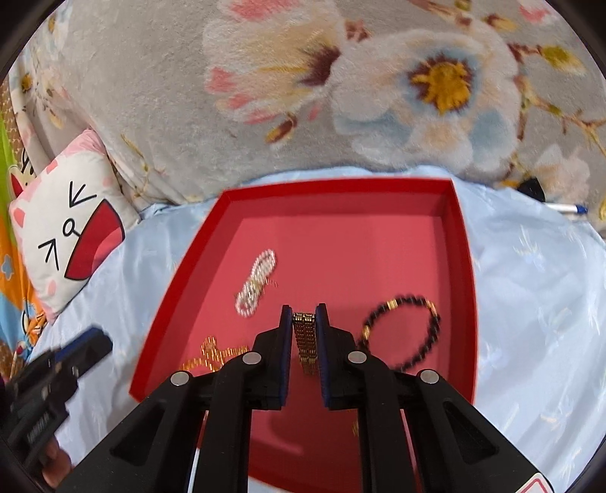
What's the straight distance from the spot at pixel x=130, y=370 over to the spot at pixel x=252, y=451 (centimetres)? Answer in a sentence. The distance from the spot at pixel x=130, y=370 to the spot at pixel x=252, y=451 is 18.1 centimetres.
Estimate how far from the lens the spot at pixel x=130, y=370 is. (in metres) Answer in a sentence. From where the picture was taken, the spot at pixel x=130, y=370 is about 0.197 metres away.
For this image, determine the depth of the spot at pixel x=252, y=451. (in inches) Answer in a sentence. Measured from the camera, the spot at pixel x=252, y=451 is 5.2 inches away.
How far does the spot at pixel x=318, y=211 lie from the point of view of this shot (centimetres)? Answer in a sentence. In camera coordinates, the spot at pixel x=318, y=211 has a depth of 24.8 centimetres.
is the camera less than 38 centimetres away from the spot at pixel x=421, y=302 Yes.
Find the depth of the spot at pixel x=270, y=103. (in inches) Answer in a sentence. Looking through the camera, the spot at pixel x=270, y=103 is about 9.0 inches away.
